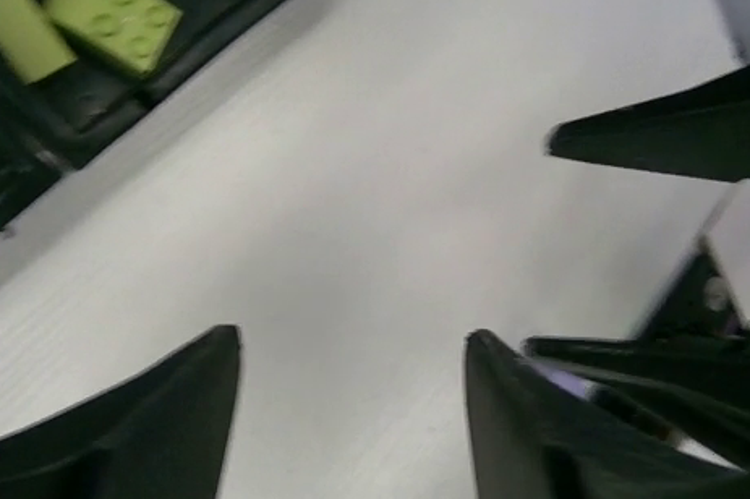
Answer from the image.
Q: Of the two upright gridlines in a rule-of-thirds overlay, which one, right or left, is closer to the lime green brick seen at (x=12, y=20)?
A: left
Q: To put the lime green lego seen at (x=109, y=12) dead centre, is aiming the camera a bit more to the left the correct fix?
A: yes
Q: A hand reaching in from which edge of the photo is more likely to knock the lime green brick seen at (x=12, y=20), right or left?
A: left
